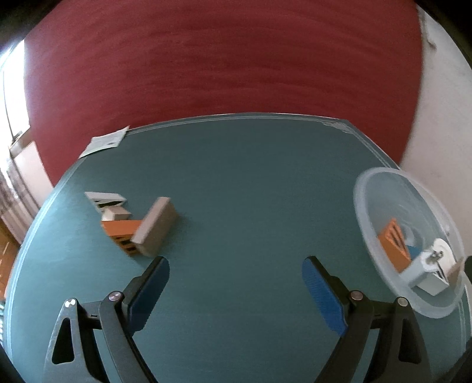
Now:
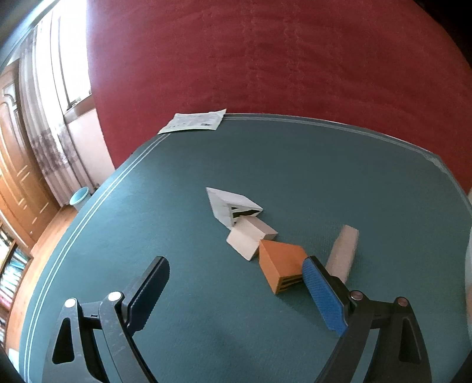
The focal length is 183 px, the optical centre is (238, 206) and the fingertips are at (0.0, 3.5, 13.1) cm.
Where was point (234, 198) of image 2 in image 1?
[103, 195]
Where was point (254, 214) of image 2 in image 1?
[119, 204]
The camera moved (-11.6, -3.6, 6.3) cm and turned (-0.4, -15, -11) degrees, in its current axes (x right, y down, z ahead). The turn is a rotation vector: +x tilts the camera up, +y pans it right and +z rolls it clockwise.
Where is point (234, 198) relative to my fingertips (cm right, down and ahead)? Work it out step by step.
In image 1: (103, 195)
Lens distortion: too large to triangulate
Depth: about 16.5 cm
Right of the camera = (x - centre x) * depth / focal length = (234 - 238) * 16.5 / 183 = -0.4 cm
Down from the camera = (y - centre y) * depth / focal length = (198 - 206) * 16.5 / 183 = -0.7 cm
Offset = (right, down, depth) - fingertips = (-0.4, -0.7, 16.5) - (0.0, 3.5, 13.1) = (-0.4, -4.2, 3.4) cm
Would the fingertips close on that exact spot? no
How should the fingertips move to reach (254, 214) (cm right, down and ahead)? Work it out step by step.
In image 1: (119, 204)
Lens distortion: too large to triangulate
Depth: about 17.5 cm
Right of the camera = (x - centre x) * depth / focal length = (254 - 238) * 17.5 / 183 = 1.5 cm
Down from the camera = (y - centre y) * depth / focal length = (214 - 206) * 17.5 / 183 = 0.8 cm
Offset = (right, down, depth) - fingertips = (1.5, 0.8, 17.5) - (0.0, 3.5, 13.1) = (1.5, -2.7, 4.4) cm
Would the fingertips close on that exact spot? no
